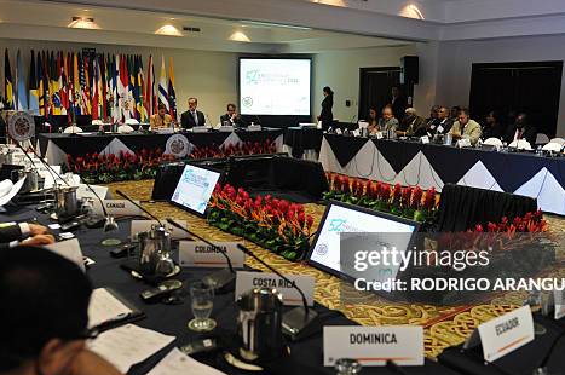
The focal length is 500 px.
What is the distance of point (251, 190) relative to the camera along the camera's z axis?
5869mm

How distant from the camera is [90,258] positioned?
2.28m

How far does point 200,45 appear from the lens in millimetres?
12522

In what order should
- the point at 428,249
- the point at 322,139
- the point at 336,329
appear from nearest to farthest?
the point at 336,329
the point at 428,249
the point at 322,139

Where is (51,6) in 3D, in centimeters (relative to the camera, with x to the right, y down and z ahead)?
(-458, -358, 976)

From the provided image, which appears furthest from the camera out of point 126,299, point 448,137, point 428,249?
point 448,137

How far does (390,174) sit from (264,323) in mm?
6362

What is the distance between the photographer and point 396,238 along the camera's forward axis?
229 centimetres

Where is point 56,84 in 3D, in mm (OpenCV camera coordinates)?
(-5123, -2342, 11170)

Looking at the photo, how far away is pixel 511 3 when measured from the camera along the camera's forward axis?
817 cm

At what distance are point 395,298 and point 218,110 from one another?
1167cm

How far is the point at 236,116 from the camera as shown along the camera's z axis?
9.91 metres

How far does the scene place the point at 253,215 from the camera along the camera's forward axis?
145 inches

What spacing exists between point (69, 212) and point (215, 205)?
136 centimetres

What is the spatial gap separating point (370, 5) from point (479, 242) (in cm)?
584

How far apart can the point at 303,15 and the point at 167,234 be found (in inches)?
245

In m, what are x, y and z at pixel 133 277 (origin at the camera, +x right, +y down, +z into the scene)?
(-0.62, 0.37, 2.05)

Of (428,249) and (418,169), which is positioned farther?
(418,169)

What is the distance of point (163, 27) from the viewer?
36.7 feet

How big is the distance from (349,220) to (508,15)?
7.31 metres

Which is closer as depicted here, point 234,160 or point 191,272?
point 191,272

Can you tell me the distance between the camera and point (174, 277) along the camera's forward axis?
2.07 meters

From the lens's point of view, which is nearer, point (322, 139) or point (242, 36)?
point (322, 139)
